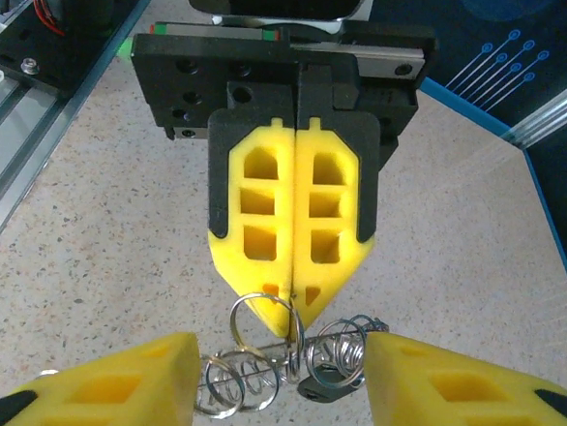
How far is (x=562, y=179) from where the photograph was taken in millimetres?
707

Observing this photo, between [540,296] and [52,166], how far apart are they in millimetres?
610

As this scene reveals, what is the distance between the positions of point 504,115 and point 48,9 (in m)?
0.817

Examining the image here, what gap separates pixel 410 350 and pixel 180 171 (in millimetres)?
300

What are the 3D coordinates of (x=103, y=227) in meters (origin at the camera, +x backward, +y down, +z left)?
(-0.286, 0.011, 0.138)

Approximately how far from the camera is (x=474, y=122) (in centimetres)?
71.5

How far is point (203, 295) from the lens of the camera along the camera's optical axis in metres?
0.300

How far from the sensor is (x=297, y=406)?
0.293m

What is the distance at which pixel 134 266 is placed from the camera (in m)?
0.284

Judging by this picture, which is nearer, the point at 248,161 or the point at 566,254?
the point at 248,161

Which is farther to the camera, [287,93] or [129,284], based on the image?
[129,284]

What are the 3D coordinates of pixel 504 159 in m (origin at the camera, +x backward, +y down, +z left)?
(-0.698, -0.099, -0.406)

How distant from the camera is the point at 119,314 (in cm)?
26.3

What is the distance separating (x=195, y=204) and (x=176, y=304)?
0.301ft

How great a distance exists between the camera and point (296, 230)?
11.3 centimetres

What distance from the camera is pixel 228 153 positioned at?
0.367 feet

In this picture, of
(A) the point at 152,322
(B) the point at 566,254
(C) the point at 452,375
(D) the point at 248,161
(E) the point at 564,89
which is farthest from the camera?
(E) the point at 564,89

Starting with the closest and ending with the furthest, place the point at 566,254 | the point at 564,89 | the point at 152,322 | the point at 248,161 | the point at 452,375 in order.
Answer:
the point at 452,375
the point at 248,161
the point at 152,322
the point at 566,254
the point at 564,89

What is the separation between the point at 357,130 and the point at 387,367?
0.069m

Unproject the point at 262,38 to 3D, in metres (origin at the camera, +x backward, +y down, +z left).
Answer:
(-0.127, -0.059, 0.007)

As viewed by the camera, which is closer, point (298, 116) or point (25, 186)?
point (298, 116)

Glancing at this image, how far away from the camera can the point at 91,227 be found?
11.12 inches

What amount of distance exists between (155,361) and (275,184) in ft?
0.190
